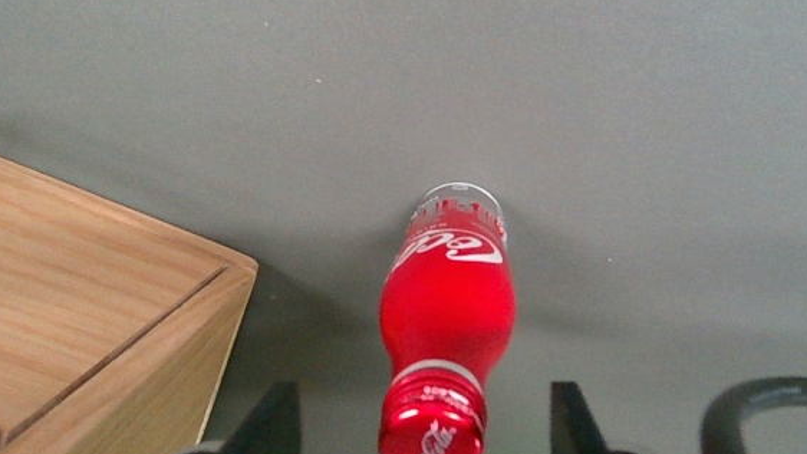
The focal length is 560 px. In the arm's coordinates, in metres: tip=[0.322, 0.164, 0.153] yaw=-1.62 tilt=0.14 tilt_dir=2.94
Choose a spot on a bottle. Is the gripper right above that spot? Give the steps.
Bottle: at (447, 315)
Going straight down, the gripper lands at: (417, 402)
Error right in the picture ≈ 0.007 m
Error up in the picture ≈ 0.012 m
Picture right, in the arm's axes = (cos(yaw), sin(yaw)) = (cos(-1.62), sin(-1.62)) = (-0.049, -0.999)
Picture up, in the arm's axes = (-sin(yaw), cos(yaw)) = (0.999, -0.049)
Move = error right × picture right + error up × picture up = 0.007 × (-0.049, -0.999) + 0.012 × (0.999, -0.049) = (0.012, -0.008) m
New position = tip + move = (0.322, 0.164) + (0.012, -0.008) = (0.334, 0.156) m
Length of the move = √(0.012² + (-0.008)²) = 0.014 m
Lined up (within 0.02 m)? 0.014 < 0.02, so yes
